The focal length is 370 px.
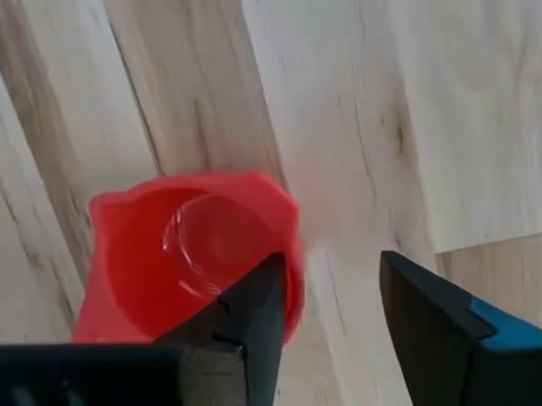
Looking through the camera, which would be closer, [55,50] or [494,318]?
[494,318]

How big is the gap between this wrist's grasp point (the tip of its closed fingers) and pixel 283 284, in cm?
2.5

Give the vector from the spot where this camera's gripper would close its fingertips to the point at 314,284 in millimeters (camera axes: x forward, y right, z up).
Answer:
(25, -4, -11)

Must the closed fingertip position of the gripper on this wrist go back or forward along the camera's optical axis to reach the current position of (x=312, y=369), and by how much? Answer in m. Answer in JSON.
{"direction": "forward", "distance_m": 0.033}

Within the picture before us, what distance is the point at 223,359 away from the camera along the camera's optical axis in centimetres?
4.6

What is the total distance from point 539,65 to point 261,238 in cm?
10.4

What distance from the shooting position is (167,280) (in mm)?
128

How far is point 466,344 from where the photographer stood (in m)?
0.058

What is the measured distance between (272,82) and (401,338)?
86 mm

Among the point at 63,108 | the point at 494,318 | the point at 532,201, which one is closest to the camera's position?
the point at 494,318

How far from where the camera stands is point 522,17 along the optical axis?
0.337 ft

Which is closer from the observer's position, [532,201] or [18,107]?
[532,201]

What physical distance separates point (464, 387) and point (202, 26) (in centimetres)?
12.1

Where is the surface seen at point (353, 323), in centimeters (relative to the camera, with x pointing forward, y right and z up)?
(13.4, 3.1, -4.5)

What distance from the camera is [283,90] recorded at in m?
0.120

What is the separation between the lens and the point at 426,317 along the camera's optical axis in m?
0.073

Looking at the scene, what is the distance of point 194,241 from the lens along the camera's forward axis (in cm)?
13.3

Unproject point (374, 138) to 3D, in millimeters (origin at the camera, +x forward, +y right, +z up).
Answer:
(118, 34, 21)

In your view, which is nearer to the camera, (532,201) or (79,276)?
(532,201)

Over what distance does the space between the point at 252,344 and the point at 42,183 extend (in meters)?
0.120

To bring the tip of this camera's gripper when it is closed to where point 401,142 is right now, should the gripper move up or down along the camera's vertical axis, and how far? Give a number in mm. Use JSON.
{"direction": "up", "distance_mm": 39}

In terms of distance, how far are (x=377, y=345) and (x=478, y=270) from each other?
0.046 meters

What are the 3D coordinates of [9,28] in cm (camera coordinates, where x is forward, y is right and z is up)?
(13.2, -8.9, 6.0)

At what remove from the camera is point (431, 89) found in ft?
0.367

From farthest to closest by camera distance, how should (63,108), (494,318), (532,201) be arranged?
(63,108)
(532,201)
(494,318)

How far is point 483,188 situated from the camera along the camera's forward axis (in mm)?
115

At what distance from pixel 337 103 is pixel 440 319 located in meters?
0.076
